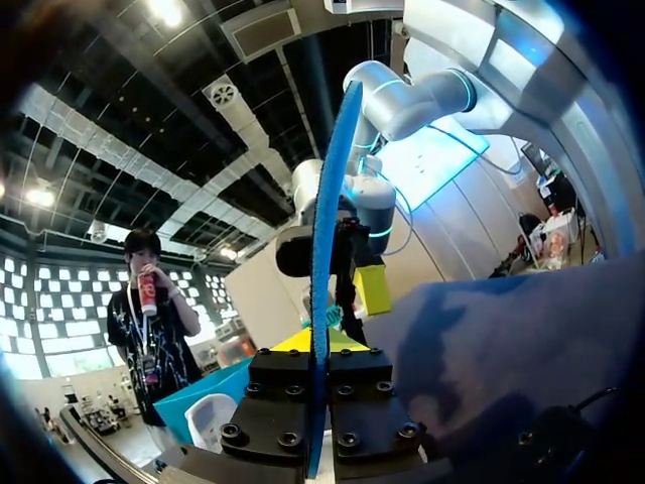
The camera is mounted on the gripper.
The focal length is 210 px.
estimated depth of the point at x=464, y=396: 0.16 m
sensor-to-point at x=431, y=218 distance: 1.99 m
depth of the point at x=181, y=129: 3.77 m
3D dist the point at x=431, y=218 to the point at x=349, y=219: 2.11 m
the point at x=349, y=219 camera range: 0.22 m
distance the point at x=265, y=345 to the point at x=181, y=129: 5.06 m
